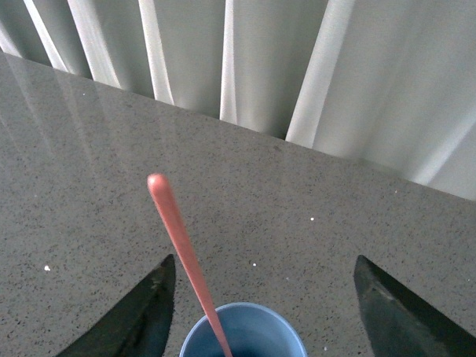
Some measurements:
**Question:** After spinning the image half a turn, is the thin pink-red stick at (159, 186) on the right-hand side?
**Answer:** Yes

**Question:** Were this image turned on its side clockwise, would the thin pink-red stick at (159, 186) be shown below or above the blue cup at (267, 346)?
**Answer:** Above

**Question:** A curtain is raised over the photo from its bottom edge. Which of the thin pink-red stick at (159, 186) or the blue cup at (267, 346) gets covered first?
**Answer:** The blue cup

